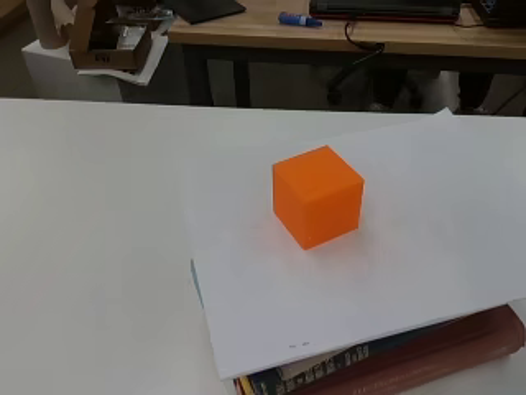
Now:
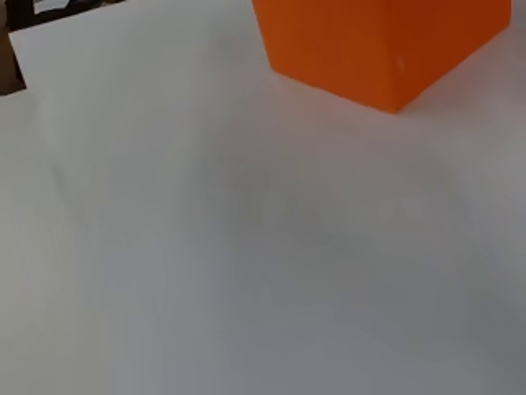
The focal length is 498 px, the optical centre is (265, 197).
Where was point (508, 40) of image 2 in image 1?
[353, 235]
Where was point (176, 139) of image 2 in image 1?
[233, 231]
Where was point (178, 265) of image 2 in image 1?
[226, 279]
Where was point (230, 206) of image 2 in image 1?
[246, 265]
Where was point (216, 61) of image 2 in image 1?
[255, 199]
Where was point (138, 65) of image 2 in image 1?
[224, 187]
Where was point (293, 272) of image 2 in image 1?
[258, 292]
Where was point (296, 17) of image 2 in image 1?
[285, 208]
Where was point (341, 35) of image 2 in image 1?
[296, 222]
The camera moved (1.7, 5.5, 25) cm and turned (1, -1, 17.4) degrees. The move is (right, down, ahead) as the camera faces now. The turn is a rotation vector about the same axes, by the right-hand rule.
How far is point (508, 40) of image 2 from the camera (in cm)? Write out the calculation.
Same point in image 1: (353, 235)
Lens distortion: small
Corrected for the turn = (353, 235) rotated by (-1, 1, -17.4) degrees = (371, 214)
Shift in y = 214 − 40 = 174 px
Pixels from centre = 214 − 197 = 17 px
Depth = (focal length × move down − pixels from centre × move ahead) ÷ shift = (498 × 5.5 − 17 × 25) ÷ 174 = (2739 − 425) ÷ 174 = 2314 ÷ 174 = 13.3 cm
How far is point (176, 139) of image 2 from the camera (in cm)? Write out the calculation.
Same point in image 1: (233, 231)
Lens distortion: small
Corrected for the turn = (233, 231) rotated by (-1, 1, -17.4) degrees = (254, 246)
Shift in y = 246 − 139 = 107 px
Pixels from centre = 246 − 197 = 49 px
Depth = (focal length × move down − pixels from centre × move ahead) ÷ shift = (498 × 5.5 − 49 × 25) ÷ 107 = (2739 − 1225) ÷ 107 = 1514 ÷ 107 = 14.1 cm
